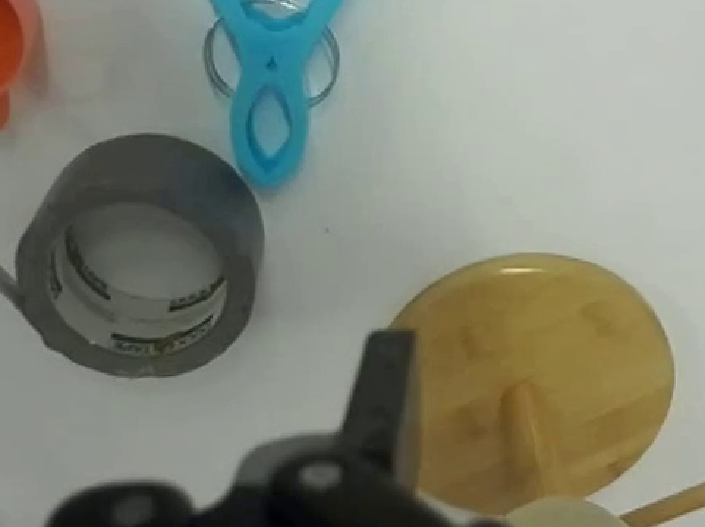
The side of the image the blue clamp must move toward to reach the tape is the left.
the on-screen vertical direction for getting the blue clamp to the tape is down
